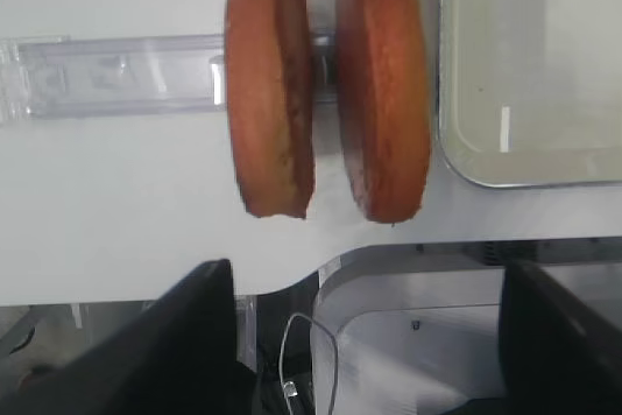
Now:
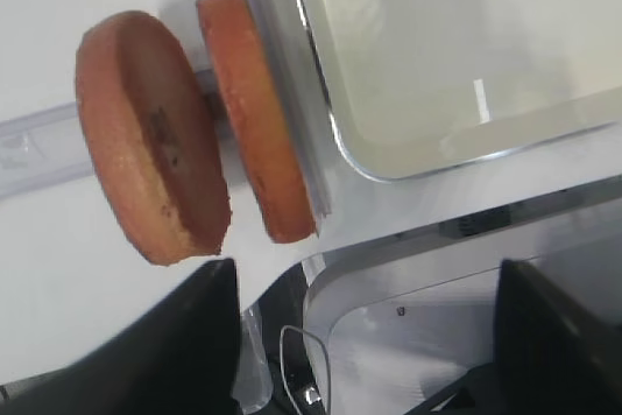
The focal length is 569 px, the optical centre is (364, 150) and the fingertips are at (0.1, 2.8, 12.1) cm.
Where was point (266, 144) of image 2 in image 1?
[405, 112]
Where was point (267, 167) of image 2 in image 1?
[399, 135]
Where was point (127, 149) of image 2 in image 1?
[264, 86]
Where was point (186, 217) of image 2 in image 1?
[297, 171]
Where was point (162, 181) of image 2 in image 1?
[288, 127]
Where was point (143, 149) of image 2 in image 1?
[280, 90]
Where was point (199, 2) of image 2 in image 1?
out of view
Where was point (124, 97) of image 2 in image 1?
[272, 32]
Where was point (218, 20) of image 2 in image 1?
out of view
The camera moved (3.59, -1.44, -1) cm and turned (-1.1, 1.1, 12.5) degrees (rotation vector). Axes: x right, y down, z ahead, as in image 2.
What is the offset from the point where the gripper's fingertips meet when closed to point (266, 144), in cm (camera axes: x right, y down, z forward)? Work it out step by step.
Match in image 1: (405, 112)
Lens distortion: small
Corrected for the turn = (405, 112) rotated by (1.1, -1.1, -12.5) degrees = (384, 94)
Parallax in x = 384 − 266 = 118 px
Pixels from centre = 384 − 364 = 20 px
Depth = (focal length × move right − pixels from centre × move ahead) / parallax = (569 × 3.59 − 20 × (-1)) / 118 = (2042.71 − (-20)) / 118 = 2062.71 / 118 = 17.5 cm
Right of the camera = (x − centre x) × depth / focal length = (266 − 364) × 17.5 / 569 = -3.0 cm
Down from the camera = (y − centre y) × depth / focal length = (144 − 150) × 17.5 / 569 = -0.2 cm
From the fingertips = (right, down, depth) − fingertips = (-3.0, -0.2, 17.5) − (0.1, 2.8, 12.1) = (-3.1, -3.0, 5.4) cm
Is that point where the fingertips would close? no
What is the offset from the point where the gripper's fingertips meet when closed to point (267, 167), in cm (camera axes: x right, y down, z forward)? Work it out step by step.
Match in image 1: (399, 135)
Lens distortion: small
Corrected for the turn = (399, 135) rotated by (1.1, -1.1, -12.5) degrees = (383, 118)
Parallax in x = 383 − 267 = 116 px
Pixels from centre = 383 − 364 = 19 px
Depth = (focal length × move right − pixels from centre × move ahead) / parallax = (569 × 3.59 − 19 × (-1)) / 116 = (2042.71 − (-19)) / 116 = 2061.71 / 116 = 17.8 cm
Right of the camera = (x − centre x) × depth / focal length = (267 − 364) × 17.8 / 569 = -3.0 cm
Down from the camera = (y − centre y) × depth / focal length = (167 − 150) × 17.8 / 569 = 0.5 cm
From the fingertips = (right, down, depth) − fingertips = (-3.0, 0.5, 17.8) − (0.1, 2.8, 12.1) = (-3.1, -2.3, 5.7) cm
Is that point where the fingertips would close? no
